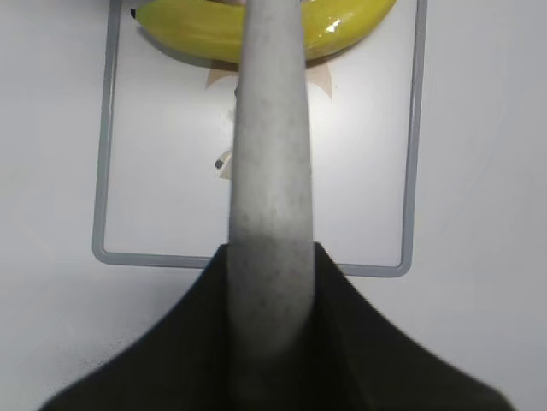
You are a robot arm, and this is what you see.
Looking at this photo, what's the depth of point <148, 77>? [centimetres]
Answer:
30.2 cm.
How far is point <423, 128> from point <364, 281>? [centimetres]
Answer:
12.1 cm.
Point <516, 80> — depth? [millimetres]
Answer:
313 mm.
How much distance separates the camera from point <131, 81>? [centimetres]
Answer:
30.2 cm.
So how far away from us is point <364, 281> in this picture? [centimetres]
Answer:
31.0 cm.
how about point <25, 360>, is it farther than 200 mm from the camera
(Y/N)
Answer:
Y.
